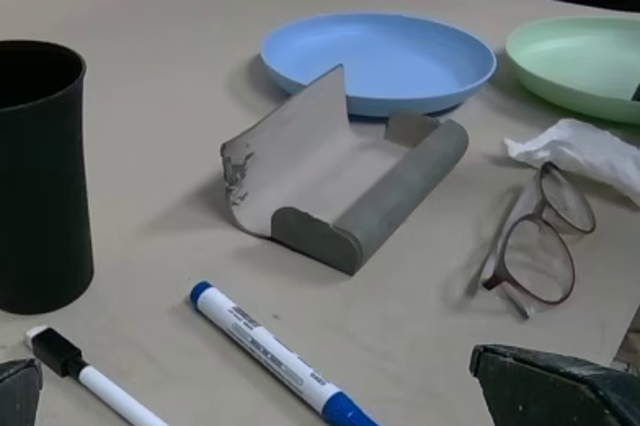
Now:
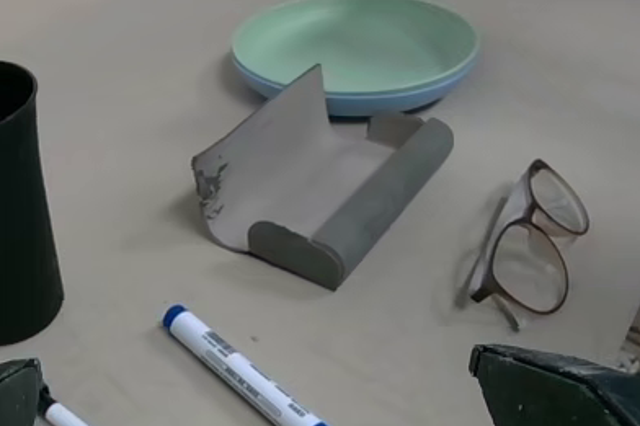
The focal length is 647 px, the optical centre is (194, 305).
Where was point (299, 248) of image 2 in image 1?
[320, 234]
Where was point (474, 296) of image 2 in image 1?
[485, 284]
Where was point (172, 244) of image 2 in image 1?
[197, 227]
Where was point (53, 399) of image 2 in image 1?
[85, 362]
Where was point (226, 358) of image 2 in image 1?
[251, 330]
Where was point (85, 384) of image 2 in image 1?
[115, 351]
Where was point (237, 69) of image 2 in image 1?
[264, 68]
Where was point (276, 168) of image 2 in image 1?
[298, 161]
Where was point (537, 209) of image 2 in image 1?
[547, 207]
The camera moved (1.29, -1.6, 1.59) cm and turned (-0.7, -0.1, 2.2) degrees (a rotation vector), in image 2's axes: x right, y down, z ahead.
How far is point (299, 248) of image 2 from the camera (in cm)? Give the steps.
Match in image 1: (320, 234)
Lens distortion: small
With the camera's turn undone = (320, 234) rotated by (0.7, 0.1, -2.2) degrees = (318, 221)
Disparity in y = 221 − 248 = -27 px
Pixels from centre = 221 − 305 = -84 px
Depth = (focal length × move down − pixels from centre × move ahead) / disparity = (647 × (-1.6) − (-84) × 1.59) / (-27) = (-1035.2 − (-133.56)) / (-27) = -901.64 / (-27) = 33.4 cm
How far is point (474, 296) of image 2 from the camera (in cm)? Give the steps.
Match in image 1: (485, 284)
Lens distortion: small
With the camera's turn undone = (485, 284) rotated by (0.7, 0.1, -2.2) degrees = (485, 265)
Disparity in y = 265 − 296 = -31 px
Pixels from centre = 265 − 305 = -40 px
Depth = (focal length × move down − pixels from centre × move ahead) / disparity = (647 × (-1.6) − (-40) × 1.59) / (-31) = (-1035.2 − (-63.6)) / (-31) = -971.6 / (-31) = 31.3 cm
